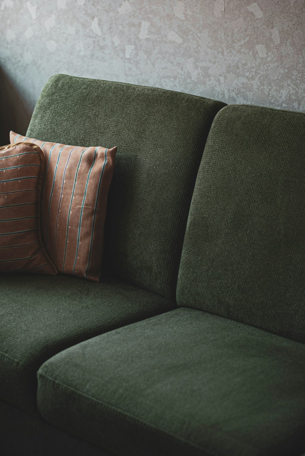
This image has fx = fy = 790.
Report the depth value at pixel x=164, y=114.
About 7.4 feet
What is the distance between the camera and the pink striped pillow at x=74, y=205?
About 7.4 feet
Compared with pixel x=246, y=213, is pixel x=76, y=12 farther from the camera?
Yes
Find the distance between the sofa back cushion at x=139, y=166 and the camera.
About 7.4 feet
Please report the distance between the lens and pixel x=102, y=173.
About 7.3 feet
